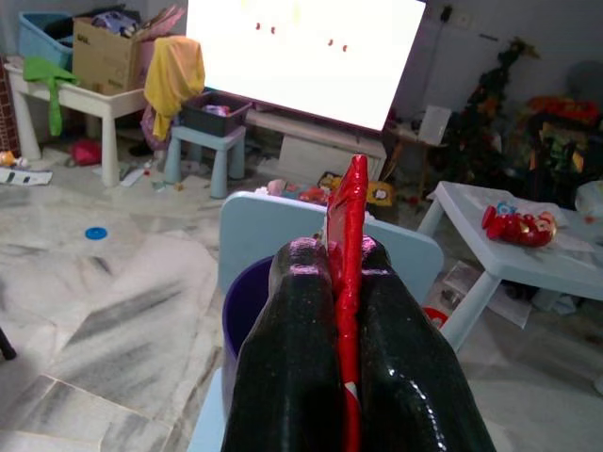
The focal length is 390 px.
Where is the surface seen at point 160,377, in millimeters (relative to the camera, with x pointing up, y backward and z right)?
(-393, -1001, -380)

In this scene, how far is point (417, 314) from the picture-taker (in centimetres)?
6.4

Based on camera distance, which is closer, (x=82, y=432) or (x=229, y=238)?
(x=229, y=238)

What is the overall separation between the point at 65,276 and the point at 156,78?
33.74 inches

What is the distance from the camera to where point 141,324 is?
3.683 ft

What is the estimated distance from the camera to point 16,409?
87.0 centimetres

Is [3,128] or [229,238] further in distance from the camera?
[3,128]

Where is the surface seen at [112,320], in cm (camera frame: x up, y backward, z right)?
(-27.2, -111.2, -56.2)

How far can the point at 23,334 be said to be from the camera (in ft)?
3.327

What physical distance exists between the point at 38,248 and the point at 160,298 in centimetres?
46.9

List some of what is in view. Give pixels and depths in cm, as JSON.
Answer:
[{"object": "thin red wrapper", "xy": [351, 202], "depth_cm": 7.5}]

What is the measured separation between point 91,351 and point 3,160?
1.099 m

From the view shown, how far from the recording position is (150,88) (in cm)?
157.9

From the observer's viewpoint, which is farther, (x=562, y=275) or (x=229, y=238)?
(x=562, y=275)

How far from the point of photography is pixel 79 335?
1.048 m

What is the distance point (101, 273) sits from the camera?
1250 millimetres

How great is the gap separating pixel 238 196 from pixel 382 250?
0.537m

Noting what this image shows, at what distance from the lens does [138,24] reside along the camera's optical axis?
62.26 inches
